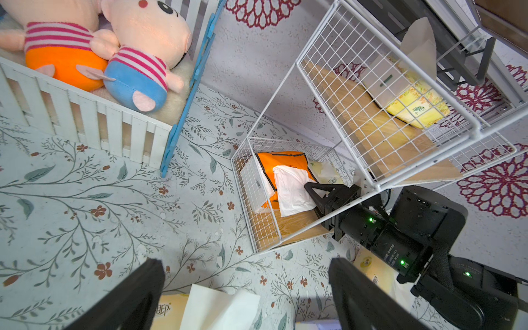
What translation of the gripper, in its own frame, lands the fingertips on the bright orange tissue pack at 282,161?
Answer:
66 mm to the right, then 83 mm down, then 284 mm forward
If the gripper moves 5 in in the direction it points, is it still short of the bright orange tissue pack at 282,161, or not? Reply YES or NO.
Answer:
YES
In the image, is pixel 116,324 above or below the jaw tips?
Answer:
below
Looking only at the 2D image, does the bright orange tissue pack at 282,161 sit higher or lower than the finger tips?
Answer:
higher
